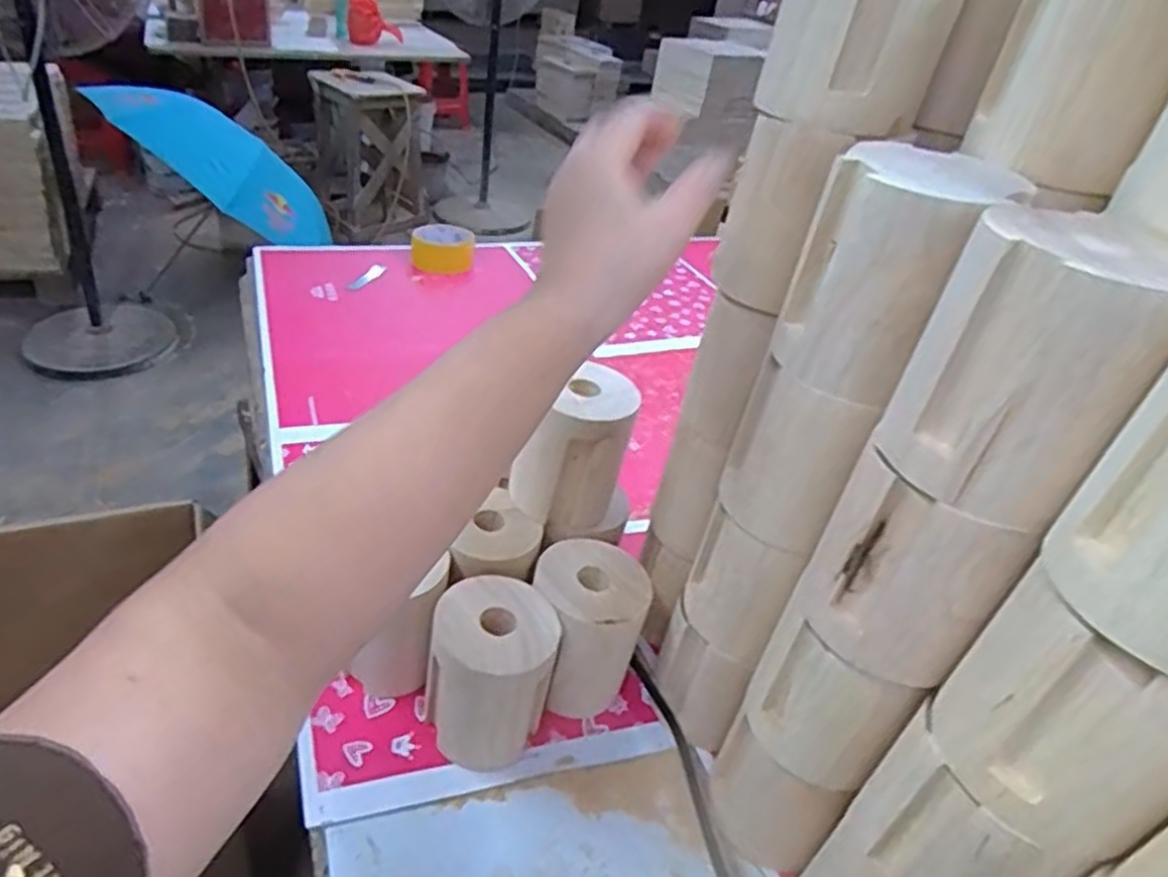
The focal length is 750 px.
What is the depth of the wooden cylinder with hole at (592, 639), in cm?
53.2
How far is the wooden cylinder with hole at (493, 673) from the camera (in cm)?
49.7
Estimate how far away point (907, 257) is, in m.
0.313
